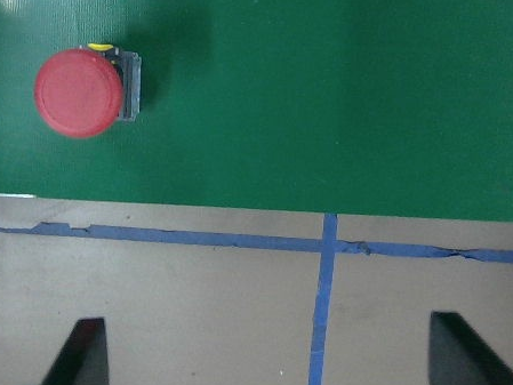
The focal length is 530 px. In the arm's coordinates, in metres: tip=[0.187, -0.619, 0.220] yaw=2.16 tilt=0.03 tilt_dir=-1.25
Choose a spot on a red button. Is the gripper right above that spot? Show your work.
Red button: pixel (79, 94)
Where the gripper would land: (253, 206)
Gap right in the image ~ -0.078 m
Gap up in the image ~ 0.069 m
Image right, in the arm's axes = (cos(yaw), sin(yaw)) = (cos(2.16), sin(2.16)) = (-0.556, 0.831)
Image up, in the arm's axes = (-sin(yaw), cos(yaw)) = (-0.831, -0.556)
Move = gap right * image right + gap up * image up = -0.078 * (-0.556, 0.831) + 0.069 * (-0.831, -0.556) = (-0.014, -0.103) m
Goal = tip + move = (0.187, -0.619) + (-0.014, -0.103) = (0.173, -0.722) m
Length of the move = sqrt((-0.014)**2 + (-0.103)**2) = 0.104 m
Lined up (within 0.02 m)? 0.104 >= 0.02, so no
